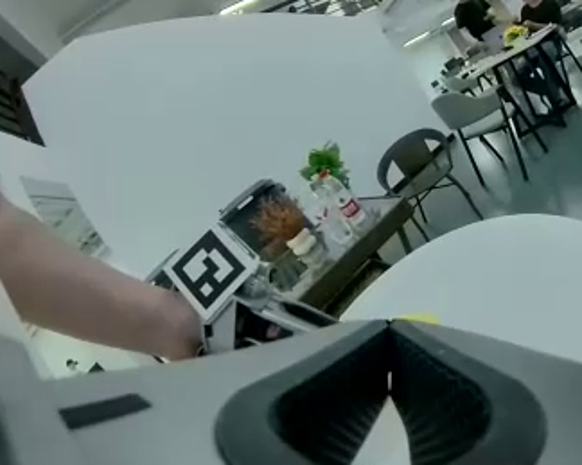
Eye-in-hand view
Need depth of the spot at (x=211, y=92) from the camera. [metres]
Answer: 2.613 metres.
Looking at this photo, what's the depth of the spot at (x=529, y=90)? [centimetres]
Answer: 160.1 centimetres.
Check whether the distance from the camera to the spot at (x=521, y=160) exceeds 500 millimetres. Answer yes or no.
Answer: Yes.
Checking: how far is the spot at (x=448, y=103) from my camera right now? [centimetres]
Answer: 138.7 centimetres.
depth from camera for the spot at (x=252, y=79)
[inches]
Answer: 104.3 inches.
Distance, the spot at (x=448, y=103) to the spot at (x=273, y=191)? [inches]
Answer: 57.0 inches.
